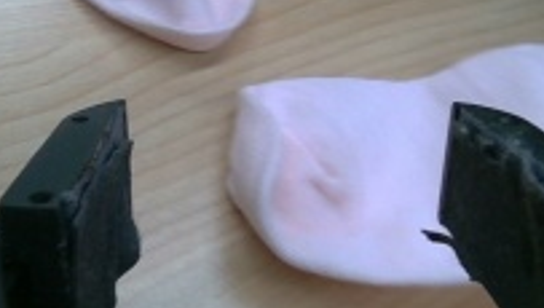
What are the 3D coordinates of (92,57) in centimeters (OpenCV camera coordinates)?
(-5.4, -2.9, 16.9)

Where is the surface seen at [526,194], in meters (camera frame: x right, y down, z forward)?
(0.035, 0.005, 0.083)

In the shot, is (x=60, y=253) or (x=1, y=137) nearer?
(x=60, y=253)

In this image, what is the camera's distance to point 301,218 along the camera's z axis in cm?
14.9

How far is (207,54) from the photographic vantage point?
0.602 ft

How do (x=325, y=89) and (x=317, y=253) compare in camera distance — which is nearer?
(x=317, y=253)

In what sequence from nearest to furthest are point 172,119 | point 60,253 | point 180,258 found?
point 60,253 < point 180,258 < point 172,119

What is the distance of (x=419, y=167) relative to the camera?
0.17 meters

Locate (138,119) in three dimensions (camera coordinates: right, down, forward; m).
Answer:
(-0.038, -0.010, 0.160)

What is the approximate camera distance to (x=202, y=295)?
13.5 cm

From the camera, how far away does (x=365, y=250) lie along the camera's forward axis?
14.9cm

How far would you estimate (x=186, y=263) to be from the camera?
138 millimetres

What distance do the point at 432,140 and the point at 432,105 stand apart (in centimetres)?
1.5

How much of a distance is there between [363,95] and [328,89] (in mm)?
12

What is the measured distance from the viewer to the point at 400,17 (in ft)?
0.74

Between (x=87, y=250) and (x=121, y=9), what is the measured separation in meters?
0.12

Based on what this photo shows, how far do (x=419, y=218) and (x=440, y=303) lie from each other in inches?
0.89

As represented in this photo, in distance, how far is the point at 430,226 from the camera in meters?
0.16

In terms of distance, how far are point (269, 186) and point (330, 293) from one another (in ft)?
0.10

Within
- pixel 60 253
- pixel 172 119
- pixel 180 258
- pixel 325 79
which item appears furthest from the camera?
pixel 325 79

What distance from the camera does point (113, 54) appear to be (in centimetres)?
17.2

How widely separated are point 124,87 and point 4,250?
104 mm

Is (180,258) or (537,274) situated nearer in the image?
(537,274)
